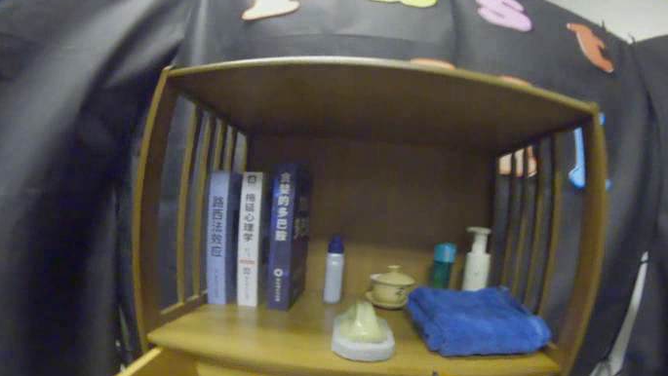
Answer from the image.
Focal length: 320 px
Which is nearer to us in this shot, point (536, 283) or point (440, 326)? Point (440, 326)
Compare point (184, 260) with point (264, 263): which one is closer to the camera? Point (184, 260)
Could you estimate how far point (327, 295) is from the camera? Around 54.1 cm
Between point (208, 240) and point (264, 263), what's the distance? Around 10.5 cm
